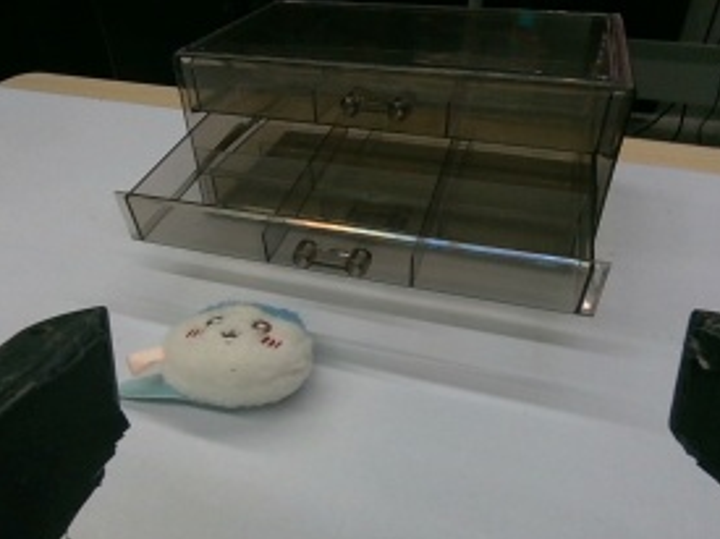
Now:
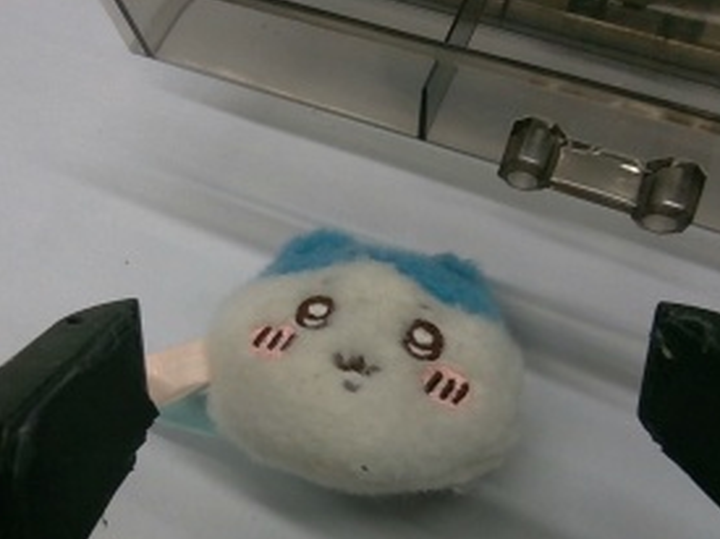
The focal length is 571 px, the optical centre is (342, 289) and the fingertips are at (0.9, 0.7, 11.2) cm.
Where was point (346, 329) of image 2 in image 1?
[227, 323]
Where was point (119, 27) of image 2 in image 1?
[128, 226]
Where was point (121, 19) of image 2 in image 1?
[131, 222]
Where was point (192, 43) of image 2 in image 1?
[165, 229]
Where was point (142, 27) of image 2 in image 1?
[141, 225]
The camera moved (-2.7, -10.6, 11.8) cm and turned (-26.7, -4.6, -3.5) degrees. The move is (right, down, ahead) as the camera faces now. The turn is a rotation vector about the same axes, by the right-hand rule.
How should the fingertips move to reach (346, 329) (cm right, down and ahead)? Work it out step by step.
In image 1: (227, 323)
Lens distortion: small
Without the rotation = (227, 323) rotated by (26.7, 4.6, 3.5) degrees = (273, 38)
Shift in y = 38 - 329 = -291 px
Pixels from centre = 38 - 289 = -251 px
Depth = (focal length × move down - pixels from centre × move ahead) / shift = (571 × (-10.6) - (-251) × 11.8) / (-291) = (-6052.6 - (-2961.8)) / (-291) = -3090.8 / (-291) = 10.6 cm
Right of the camera = (x - centre x) × depth / focal length = (346 - 342) × 10.6 / 571 = 0.1 cm
Down from the camera = (y - centre y) × depth / focal length = (329 - 289) × 10.6 / 571 = 0.7 cm
Offset = (right, down, depth) - fingertips = (0.1, 0.7, 10.6) - (0.9, 0.7, 11.2) = (-0.8, 0.0, -0.6) cm
Between the fingers? yes
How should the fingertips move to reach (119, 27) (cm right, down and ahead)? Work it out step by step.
In image 1: (128, 226)
Lens distortion: small
Without the rotation = (128, 226) rotated by (26.7, 4.6, 3.5) degrees = (159, -90)
Shift in y = -90 - 27 = -117 px
Pixels from centre = -90 - 289 = -379 px
Depth = (focal length × move down - pixels from centre × move ahead) / shift = (571 × (-10.6) - (-379) × 11.8) / (-117) = (-6052.6 - (-4472.2)) / (-117) = -1580.4 / (-117) = 13.5 cm
Right of the camera = (x - centre x) × depth / focal length = (119 - 342) × 13.5 / 571 = -5.3 cm
Down from the camera = (y - centre y) × depth / focal length = (27 - 289) × 13.5 / 571 = -6.2 cm
Offset = (right, down, depth) - fingertips = (-5.3, -6.2, 13.5) - (0.9, 0.7, 11.2) = (-6.2, -6.9, 2.3) cm
Between the fingers? no
